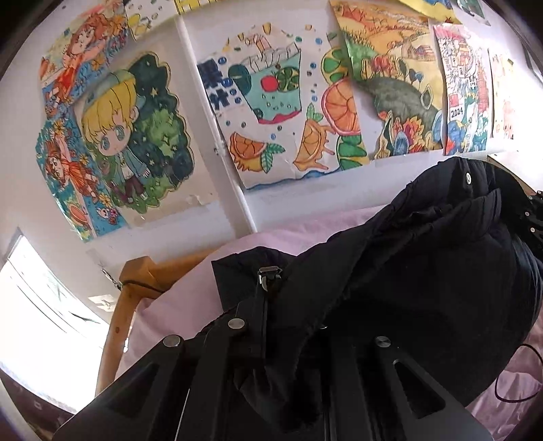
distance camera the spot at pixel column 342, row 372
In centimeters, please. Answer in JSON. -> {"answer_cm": 5.4}
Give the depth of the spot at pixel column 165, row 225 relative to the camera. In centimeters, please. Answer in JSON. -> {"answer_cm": 44.3}
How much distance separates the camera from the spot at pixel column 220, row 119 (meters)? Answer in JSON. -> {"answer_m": 0.364}
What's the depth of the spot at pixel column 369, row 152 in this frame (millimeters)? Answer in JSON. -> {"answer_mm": 434}
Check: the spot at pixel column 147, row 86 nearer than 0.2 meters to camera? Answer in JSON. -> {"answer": false}
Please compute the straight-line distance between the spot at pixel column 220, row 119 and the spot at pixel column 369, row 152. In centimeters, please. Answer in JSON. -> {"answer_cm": 33.7}
